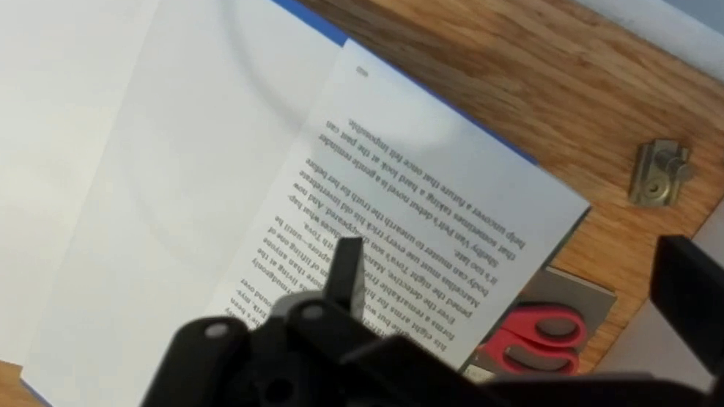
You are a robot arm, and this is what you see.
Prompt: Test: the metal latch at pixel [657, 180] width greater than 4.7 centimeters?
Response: no

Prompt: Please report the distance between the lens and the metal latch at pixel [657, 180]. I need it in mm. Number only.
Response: 269

